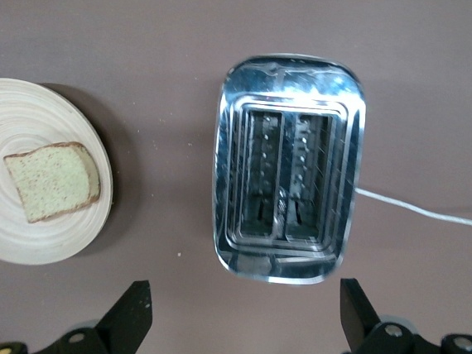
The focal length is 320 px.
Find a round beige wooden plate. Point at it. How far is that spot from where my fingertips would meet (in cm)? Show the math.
Where the fingertips would meet: pixel (245, 284), depth ≈ 16.4 cm
Round beige wooden plate: pixel (37, 117), depth ≈ 49.8 cm
Ahead = object depth - fingertip depth = 49.8 - 16.4 = 33.4 cm
Right of the fingertips ≈ -34.9 cm
Down from the fingertips ≈ -13.9 cm
Straight-line distance = √(ahead² + right² + down²) = √(33.4² + (-34.9)² + (-13.9)²) = 50.3 cm
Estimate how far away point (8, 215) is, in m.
0.543
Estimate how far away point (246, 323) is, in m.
0.581
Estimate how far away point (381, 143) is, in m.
0.504
